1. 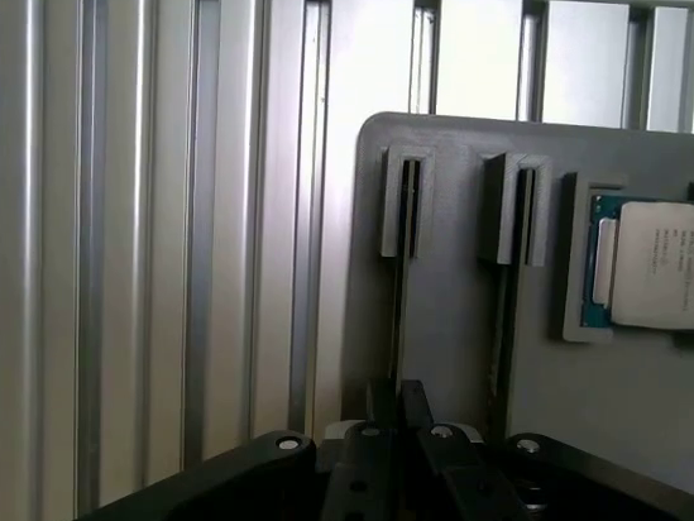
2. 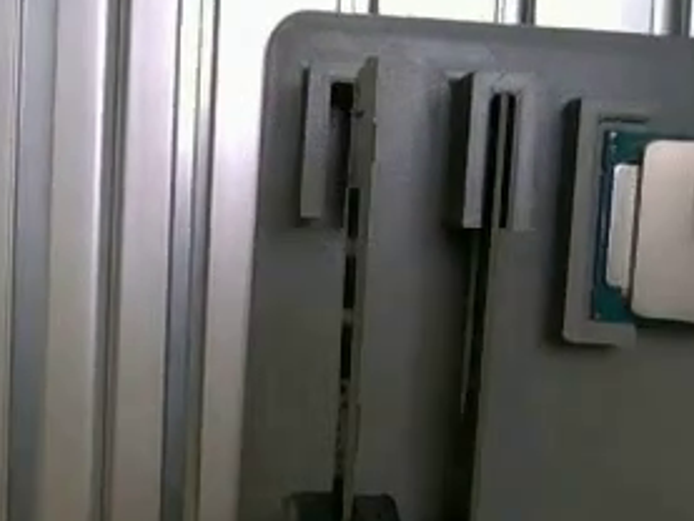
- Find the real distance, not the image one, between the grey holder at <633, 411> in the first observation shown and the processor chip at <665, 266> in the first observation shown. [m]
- Close to 0.056 m.
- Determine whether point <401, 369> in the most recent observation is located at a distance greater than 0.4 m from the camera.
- No
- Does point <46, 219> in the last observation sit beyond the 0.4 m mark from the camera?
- No
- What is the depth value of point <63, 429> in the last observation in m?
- Close to 0.243 m.
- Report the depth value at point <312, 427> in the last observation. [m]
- Point <312, 427> in the last observation sits about 0.242 m away.
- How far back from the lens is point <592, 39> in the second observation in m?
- 0.244 m.
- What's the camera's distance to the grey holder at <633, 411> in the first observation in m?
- 0.179 m or so.
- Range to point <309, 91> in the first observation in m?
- I'd estimate 0.182 m.
